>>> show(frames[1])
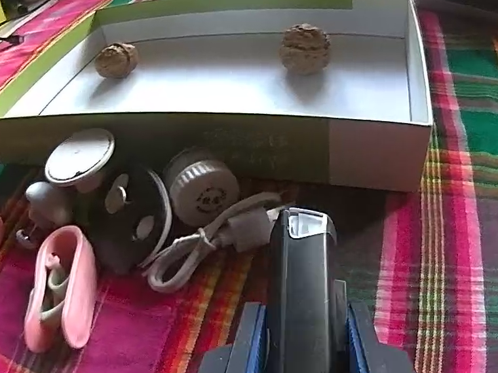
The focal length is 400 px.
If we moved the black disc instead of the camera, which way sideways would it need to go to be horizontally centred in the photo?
right

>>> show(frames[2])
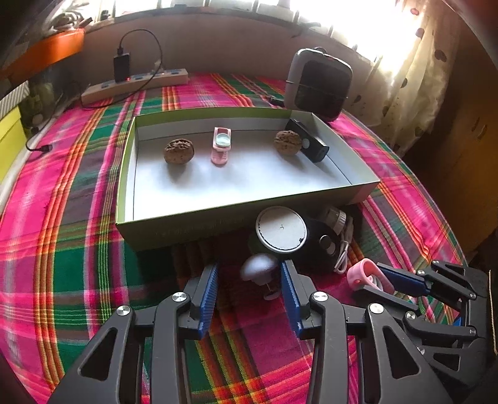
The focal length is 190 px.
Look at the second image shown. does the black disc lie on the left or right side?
right

